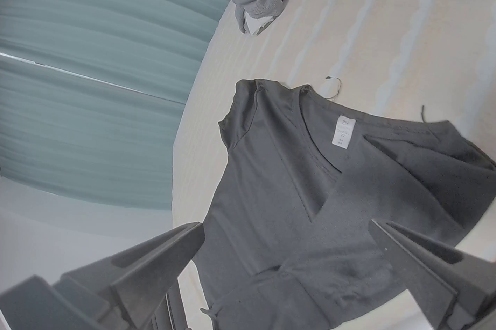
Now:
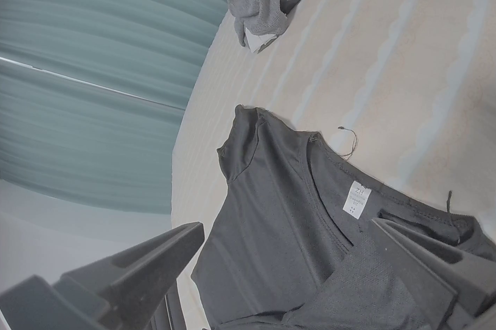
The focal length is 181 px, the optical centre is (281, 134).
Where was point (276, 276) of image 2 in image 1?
[273, 227]
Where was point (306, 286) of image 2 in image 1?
[302, 229]
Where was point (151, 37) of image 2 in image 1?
[152, 33]
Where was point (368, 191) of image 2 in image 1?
[353, 121]
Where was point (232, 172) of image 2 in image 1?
[232, 140]
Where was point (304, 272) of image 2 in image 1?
[299, 214]
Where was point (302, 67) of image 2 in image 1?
[295, 39]
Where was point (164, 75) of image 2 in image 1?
[165, 69]
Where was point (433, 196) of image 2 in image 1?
[409, 112]
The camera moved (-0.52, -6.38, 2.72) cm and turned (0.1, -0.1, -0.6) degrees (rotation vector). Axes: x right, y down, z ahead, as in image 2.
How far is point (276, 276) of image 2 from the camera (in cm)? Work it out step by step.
Match in image 1: (273, 227)
Lens distortion: too large to triangulate
Estimated depth ≈ 20.7 cm
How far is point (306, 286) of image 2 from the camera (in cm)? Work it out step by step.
Match in image 1: (302, 229)
Lens distortion: too large to triangulate
Estimated depth ≈ 16.9 cm
